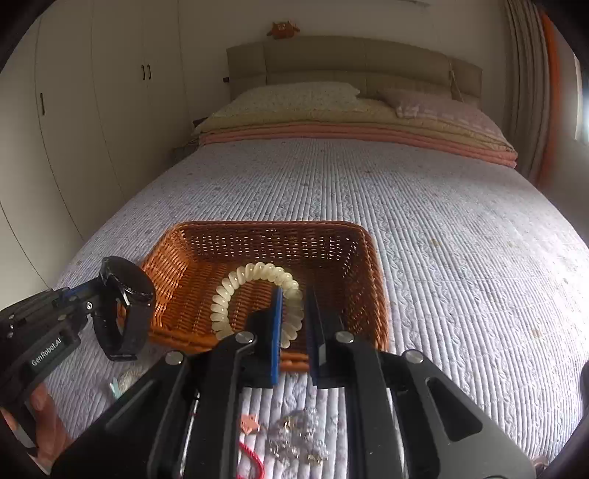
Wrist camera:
**Okay, the surface at x=317, y=49 versus the surface at x=467, y=174: which one's closer to the camera?**
The surface at x=467, y=174.

**Okay, the surface at x=302, y=431 versus the surface at x=130, y=376: which one's closer to the camera?**
The surface at x=302, y=431.

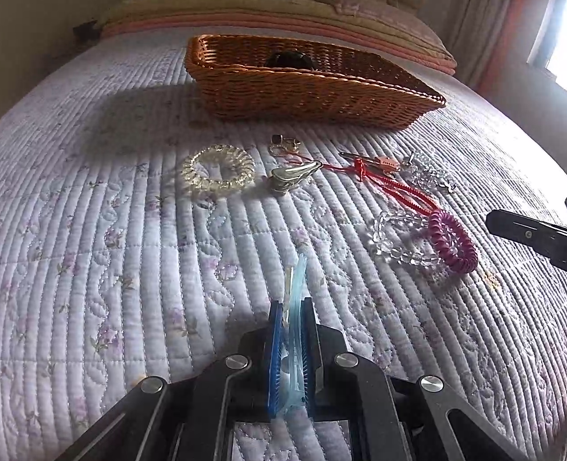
**Okay, the surface at x=316, y=306 versus the surface at x=447, y=120: which one's closer to the camera?**
The surface at x=316, y=306.

**Okay, the surface at x=292, y=250 versus the surface at x=257, y=147: which one's closer to the camera?**
The surface at x=292, y=250.

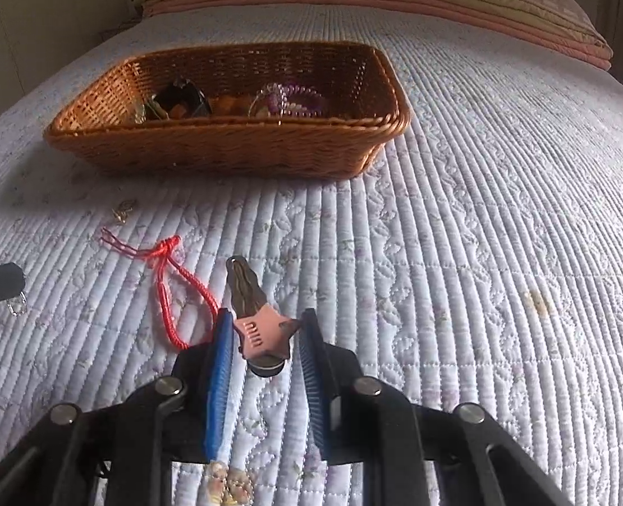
**Okay, the surface at x=165, y=244 versus the surface at x=555, y=139: which one's closer to the camera?**
The surface at x=165, y=244.

**Okay, the surface at x=170, y=69 versus the surface at x=389, y=107: which one's closer to the camera?**
The surface at x=389, y=107.

